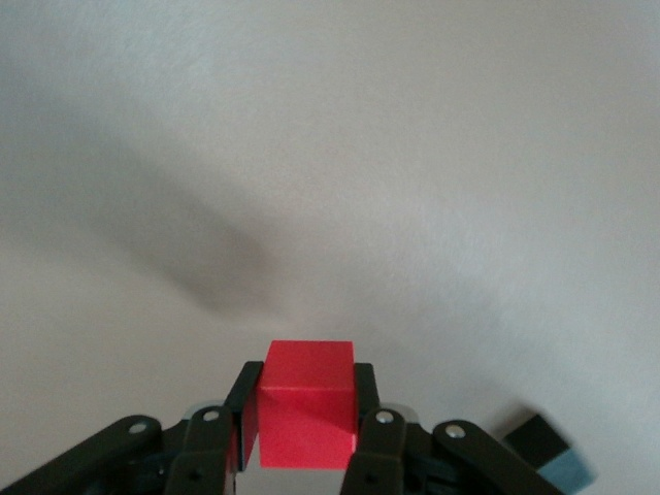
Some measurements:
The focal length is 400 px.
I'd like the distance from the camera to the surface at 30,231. 22.1 centimeters
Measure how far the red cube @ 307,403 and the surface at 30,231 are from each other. 19.0 centimeters
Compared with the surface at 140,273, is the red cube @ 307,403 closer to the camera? yes
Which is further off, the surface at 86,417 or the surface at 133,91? the surface at 86,417
